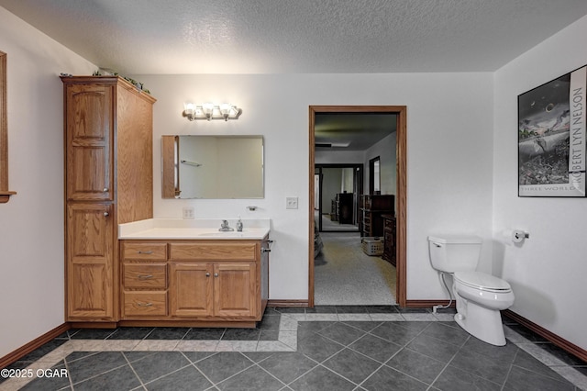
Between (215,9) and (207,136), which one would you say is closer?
(215,9)

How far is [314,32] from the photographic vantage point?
2.06 meters

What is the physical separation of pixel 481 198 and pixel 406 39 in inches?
69.2

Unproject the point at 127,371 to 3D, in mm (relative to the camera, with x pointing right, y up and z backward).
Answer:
(-1117, -1179, -1785)

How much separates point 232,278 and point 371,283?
6.51ft

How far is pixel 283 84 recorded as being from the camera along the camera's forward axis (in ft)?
9.04

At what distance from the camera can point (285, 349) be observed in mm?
2023

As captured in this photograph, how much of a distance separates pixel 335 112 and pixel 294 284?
1.84 meters

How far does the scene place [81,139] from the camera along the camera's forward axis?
223 centimetres

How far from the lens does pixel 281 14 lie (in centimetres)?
185

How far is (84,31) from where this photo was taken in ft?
6.73

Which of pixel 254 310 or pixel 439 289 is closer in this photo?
pixel 254 310

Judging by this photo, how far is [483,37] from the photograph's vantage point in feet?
6.95

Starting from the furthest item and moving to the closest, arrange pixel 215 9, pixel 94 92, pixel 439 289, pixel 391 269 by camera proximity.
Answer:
pixel 391 269
pixel 439 289
pixel 94 92
pixel 215 9

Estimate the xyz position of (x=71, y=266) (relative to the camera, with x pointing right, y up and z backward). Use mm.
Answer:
(-1875, -599, -2242)

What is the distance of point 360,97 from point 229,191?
1.67 meters

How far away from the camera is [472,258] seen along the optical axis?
8.35 feet

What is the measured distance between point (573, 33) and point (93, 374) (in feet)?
13.5

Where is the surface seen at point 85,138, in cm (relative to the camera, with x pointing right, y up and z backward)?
(-174, 48, -223)

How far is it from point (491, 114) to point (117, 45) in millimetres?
3567

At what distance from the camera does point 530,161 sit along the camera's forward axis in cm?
229

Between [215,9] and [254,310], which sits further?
[254,310]

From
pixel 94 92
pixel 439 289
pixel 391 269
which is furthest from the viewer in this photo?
pixel 391 269
